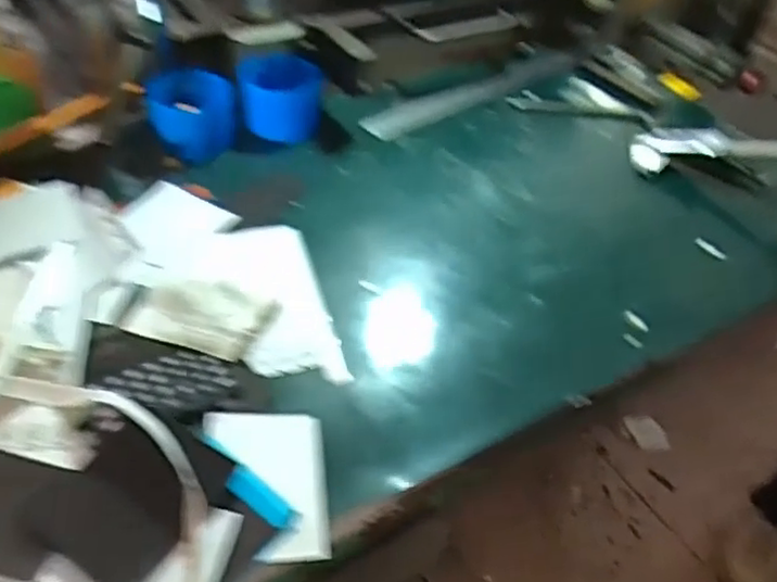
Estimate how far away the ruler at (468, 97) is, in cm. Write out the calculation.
Opposite edges: (368, 132), (566, 54)
True span: about 22.1 cm
Apparent span = sqrt((566 - 368)^2 + (132 - 54)^2) = 213 px
Focal length: about 720 px
Depth = focal length * true span / apparent span = 720 * 22.1 / 213 = 74.7 cm
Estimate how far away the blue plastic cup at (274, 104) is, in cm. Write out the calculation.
Opposite edges: (280, 52), (280, 143)
True span: about 8.2 cm
Apparent span = 143 - 52 = 91 px
Depth = focal length * true span / apparent span = 720 * 8.2 / 91 = 64.9 cm
